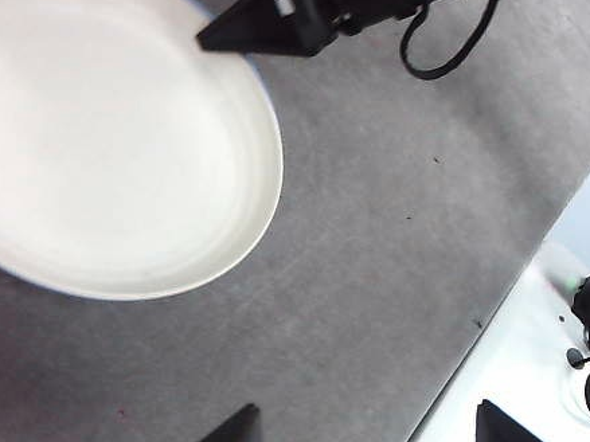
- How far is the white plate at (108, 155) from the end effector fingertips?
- 305 millimeters.
